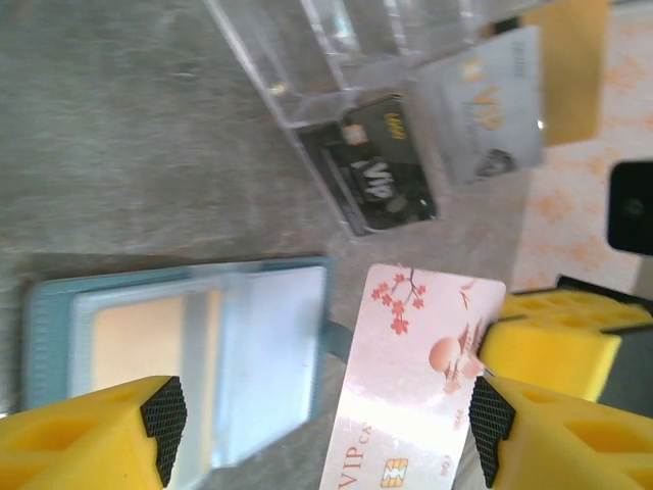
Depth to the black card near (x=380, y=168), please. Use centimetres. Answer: Somewhere near 21.7 centimetres.
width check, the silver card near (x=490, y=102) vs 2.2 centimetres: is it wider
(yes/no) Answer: yes
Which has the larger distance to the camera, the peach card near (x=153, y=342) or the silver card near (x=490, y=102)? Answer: The silver card lies farther out.
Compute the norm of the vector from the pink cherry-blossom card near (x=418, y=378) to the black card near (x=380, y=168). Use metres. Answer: Just about 0.118 metres.
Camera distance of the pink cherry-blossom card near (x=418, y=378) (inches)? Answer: Its depth is about 5.4 inches.
